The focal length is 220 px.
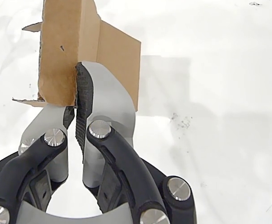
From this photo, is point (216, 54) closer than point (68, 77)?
No

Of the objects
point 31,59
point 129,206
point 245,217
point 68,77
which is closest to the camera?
point 129,206

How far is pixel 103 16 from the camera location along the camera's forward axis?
326 mm

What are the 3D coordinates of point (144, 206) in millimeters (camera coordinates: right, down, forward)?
(1, 27, 69)

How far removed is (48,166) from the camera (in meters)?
0.082

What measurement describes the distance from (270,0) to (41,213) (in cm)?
32.5

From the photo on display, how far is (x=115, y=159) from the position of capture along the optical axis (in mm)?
80

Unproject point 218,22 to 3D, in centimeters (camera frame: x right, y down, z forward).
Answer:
(10.2, -11.1, 28.8)

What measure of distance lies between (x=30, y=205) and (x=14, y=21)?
0.433m

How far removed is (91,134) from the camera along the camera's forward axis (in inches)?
3.39

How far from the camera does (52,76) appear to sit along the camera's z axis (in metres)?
0.100

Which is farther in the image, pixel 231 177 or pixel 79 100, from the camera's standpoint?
pixel 231 177

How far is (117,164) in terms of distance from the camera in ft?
0.259

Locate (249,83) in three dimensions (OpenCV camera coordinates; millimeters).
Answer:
(129, -32, 283)

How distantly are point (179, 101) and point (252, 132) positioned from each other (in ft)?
0.288

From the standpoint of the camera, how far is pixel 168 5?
0.303m

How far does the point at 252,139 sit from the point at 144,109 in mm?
130

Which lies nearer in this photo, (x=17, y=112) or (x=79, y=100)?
(x=79, y=100)

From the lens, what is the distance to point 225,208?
11.56 inches

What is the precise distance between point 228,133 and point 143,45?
0.156m

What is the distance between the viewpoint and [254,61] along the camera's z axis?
0.281 metres

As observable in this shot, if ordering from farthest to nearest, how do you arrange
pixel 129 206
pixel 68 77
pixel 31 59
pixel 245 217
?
pixel 31 59, pixel 245 217, pixel 68 77, pixel 129 206

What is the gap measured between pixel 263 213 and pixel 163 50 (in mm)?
220
